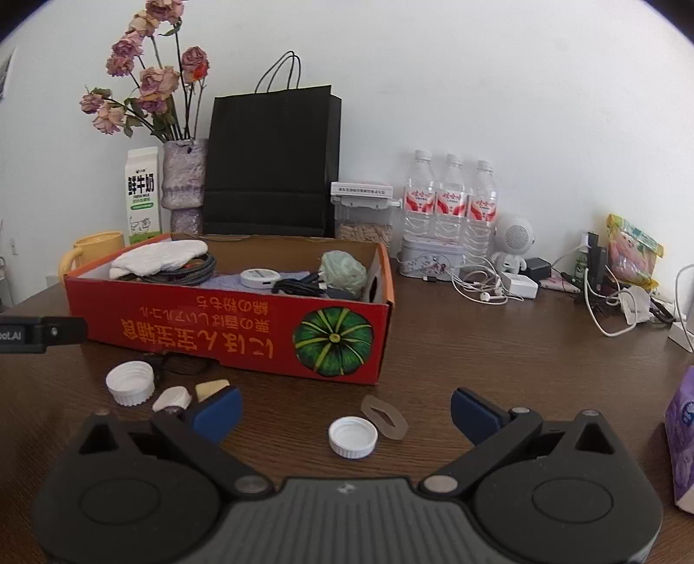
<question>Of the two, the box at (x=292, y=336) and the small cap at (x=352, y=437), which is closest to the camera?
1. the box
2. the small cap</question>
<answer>2.</answer>
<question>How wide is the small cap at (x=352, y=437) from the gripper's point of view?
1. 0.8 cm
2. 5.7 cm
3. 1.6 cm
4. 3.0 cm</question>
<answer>4.</answer>
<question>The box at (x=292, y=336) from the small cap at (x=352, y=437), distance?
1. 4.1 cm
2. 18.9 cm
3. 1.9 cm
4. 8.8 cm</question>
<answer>4.</answer>
